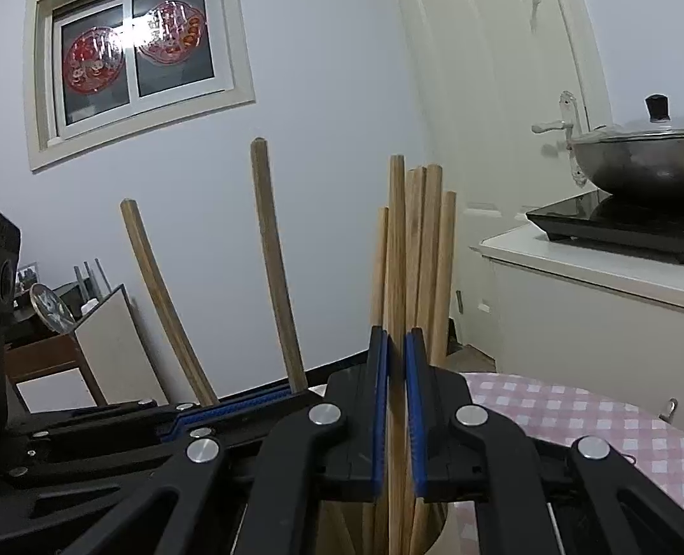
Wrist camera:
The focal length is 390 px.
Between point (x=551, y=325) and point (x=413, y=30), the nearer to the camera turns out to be point (x=551, y=325).
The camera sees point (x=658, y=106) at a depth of 0.40m.
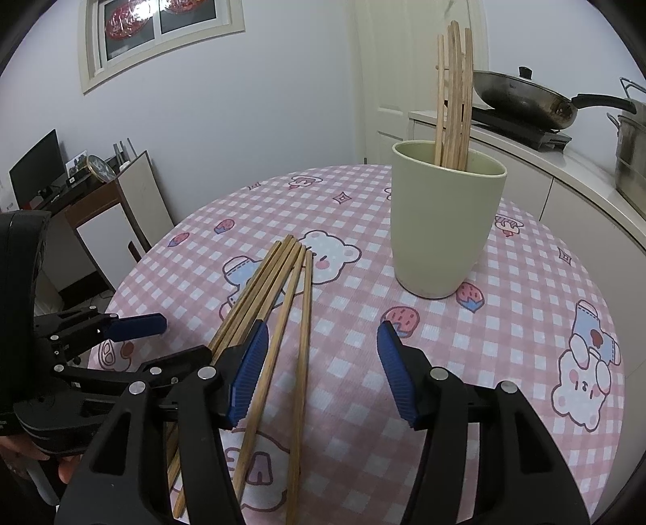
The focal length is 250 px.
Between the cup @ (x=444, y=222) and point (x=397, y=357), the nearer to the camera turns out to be point (x=397, y=357).
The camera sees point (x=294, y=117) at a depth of 1.35m.
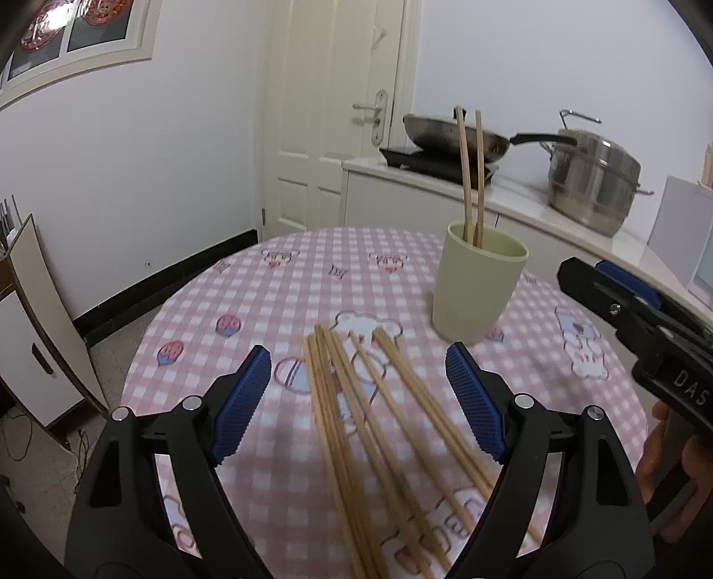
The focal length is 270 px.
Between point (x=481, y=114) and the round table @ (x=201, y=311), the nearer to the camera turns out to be the round table @ (x=201, y=311).
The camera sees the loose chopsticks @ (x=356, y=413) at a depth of 0.18m.
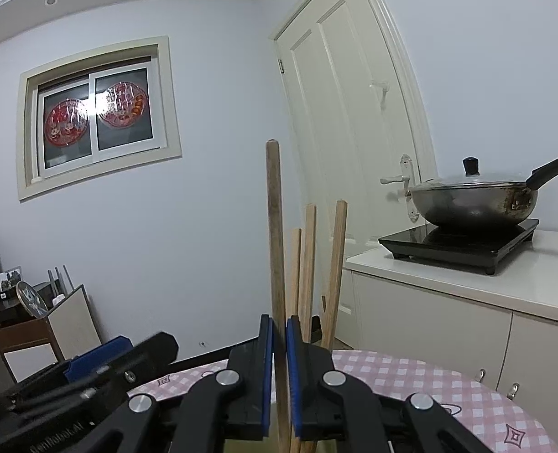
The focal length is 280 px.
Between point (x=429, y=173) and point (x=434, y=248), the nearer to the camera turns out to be point (x=434, y=248).
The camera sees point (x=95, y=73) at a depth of 1.29m.
